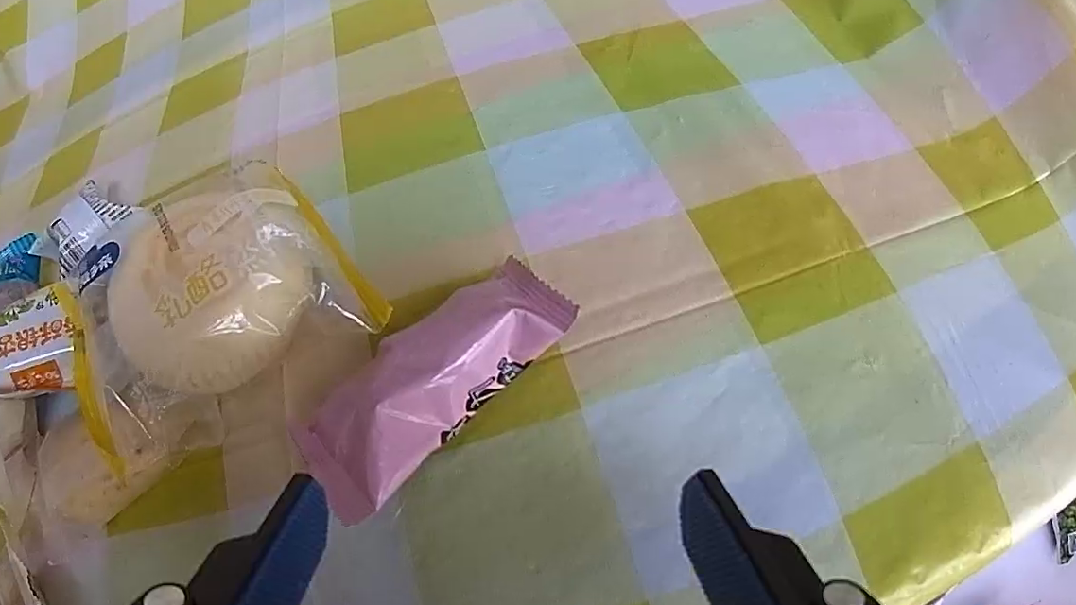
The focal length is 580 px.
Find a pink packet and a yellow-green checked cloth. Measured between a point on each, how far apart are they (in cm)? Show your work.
Pink packet: at (431, 374), depth ≈ 14.9 cm
Yellow-green checked cloth: at (694, 16), depth ≈ 24.2 cm
Offset across the image ≈ 19.8 cm
Depth offset = 24.2 − 14.9 = 9.3 cm
Straight-line distance = √(offset across the image² + depth offset²) = √(19.8² + 9.3²) = 21.9 cm
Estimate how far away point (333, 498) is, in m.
0.14
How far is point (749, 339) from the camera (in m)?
0.16
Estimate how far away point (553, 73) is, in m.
0.24
